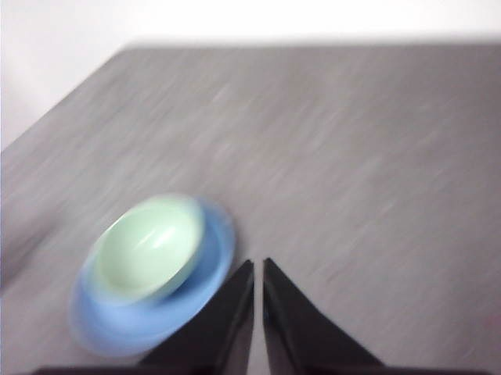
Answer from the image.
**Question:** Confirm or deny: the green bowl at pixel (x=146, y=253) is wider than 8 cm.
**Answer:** yes

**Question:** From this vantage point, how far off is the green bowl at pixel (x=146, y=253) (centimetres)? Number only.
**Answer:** 47.6

